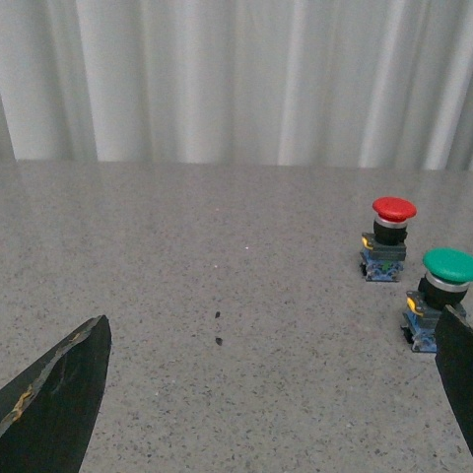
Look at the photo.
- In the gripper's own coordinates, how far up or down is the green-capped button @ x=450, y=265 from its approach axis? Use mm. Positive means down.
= 81
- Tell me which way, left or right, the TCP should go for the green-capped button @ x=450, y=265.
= right
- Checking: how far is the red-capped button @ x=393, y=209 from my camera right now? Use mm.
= 352
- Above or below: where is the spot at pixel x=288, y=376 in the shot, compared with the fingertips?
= below
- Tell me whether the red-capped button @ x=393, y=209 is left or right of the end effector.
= right
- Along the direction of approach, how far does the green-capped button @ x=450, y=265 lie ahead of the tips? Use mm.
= 150
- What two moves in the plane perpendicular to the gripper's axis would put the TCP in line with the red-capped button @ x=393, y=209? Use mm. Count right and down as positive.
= (138, 81)
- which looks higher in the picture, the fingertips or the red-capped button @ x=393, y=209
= the red-capped button @ x=393, y=209
